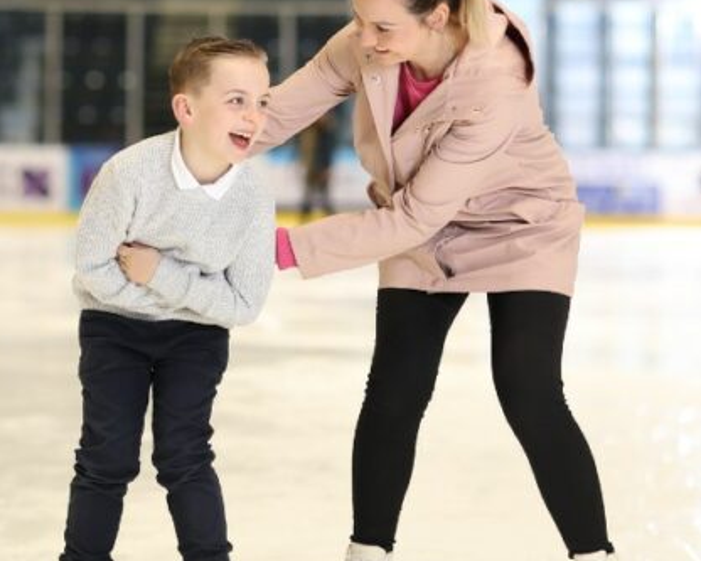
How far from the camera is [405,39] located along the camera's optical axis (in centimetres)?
510

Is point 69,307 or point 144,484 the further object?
point 69,307

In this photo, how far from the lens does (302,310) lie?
16.9m

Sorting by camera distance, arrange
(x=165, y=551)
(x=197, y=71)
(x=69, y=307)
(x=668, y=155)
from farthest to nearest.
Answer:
1. (x=668, y=155)
2. (x=69, y=307)
3. (x=165, y=551)
4. (x=197, y=71)

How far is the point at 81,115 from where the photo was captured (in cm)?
3668

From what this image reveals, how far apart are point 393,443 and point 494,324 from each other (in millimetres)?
250

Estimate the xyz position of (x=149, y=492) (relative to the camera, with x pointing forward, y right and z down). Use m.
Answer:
(8.06, -0.46, 0.49)

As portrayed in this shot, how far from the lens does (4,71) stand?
3581 cm

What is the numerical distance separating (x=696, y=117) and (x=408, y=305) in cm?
3026

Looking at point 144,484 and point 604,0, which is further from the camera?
point 604,0

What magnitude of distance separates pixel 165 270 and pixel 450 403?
6.02 metres

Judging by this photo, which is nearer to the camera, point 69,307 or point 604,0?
point 69,307

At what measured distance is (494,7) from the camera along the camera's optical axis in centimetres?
540

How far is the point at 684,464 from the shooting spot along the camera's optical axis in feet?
29.2

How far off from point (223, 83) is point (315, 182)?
27.4 m

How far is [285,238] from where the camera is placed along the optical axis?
17.3 ft

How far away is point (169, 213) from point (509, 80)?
0.64 meters

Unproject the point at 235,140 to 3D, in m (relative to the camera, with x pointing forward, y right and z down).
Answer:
(4.95, -0.16, -0.20)

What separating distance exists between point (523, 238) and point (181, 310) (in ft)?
2.08

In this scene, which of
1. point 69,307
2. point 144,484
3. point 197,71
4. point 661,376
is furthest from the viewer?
point 69,307

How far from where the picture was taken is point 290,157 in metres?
34.9

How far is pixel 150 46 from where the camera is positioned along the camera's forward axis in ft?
122

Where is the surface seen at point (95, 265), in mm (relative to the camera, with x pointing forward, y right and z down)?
(4914, -359, -21)
